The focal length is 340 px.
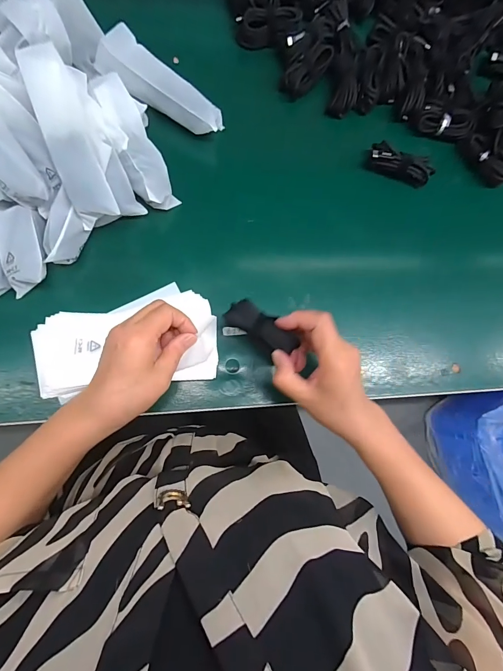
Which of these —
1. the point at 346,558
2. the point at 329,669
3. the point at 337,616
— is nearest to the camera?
the point at 329,669

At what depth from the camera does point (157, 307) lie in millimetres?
315

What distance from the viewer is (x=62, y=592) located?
18.5cm

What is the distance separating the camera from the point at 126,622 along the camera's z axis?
173mm

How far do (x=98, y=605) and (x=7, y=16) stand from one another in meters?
0.559

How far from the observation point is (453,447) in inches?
41.38

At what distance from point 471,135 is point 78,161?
0.477m

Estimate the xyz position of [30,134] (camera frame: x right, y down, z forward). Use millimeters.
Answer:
(-221, -201, 336)

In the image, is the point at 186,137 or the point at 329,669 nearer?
the point at 329,669

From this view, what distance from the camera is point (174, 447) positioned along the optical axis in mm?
367

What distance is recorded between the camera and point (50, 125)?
32.4 centimetres

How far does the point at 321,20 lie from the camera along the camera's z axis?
43.4 cm

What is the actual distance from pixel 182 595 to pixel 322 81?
56.2 cm

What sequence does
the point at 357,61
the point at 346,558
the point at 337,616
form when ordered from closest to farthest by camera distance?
the point at 337,616 < the point at 346,558 < the point at 357,61

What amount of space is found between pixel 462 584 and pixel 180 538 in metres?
0.244

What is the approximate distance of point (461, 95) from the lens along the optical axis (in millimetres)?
441

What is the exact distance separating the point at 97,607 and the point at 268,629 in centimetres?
9.2

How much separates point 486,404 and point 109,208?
106.6 cm

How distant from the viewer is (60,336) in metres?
0.344

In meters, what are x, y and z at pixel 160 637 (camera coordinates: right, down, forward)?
(-0.045, 0.151, 0.167)

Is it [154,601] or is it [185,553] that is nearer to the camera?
[154,601]

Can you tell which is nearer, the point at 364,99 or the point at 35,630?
the point at 35,630

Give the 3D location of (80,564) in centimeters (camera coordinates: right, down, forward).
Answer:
(-10.1, 13.5, 19.9)
